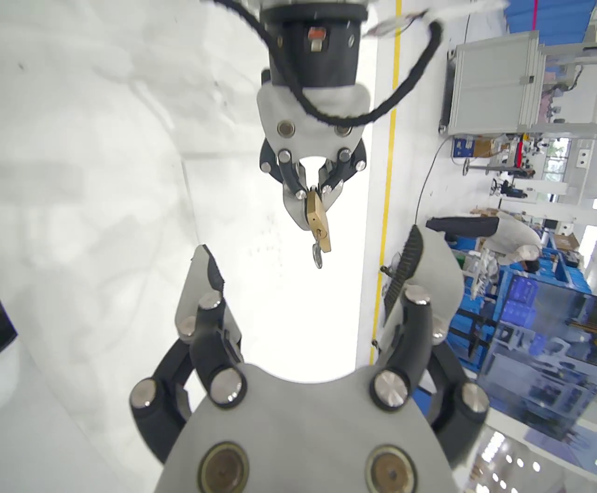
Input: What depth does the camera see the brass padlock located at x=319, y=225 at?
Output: Approx. 7.1 inches.
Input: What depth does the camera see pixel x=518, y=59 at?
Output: Approx. 82.8 inches.
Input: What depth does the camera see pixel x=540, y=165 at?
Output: Approx. 201.5 inches.
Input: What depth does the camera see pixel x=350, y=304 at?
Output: Approx. 23.9 inches.
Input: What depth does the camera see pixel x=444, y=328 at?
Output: Approx. 3.0 inches.
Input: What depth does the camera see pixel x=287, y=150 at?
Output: Approx. 6.2 inches.
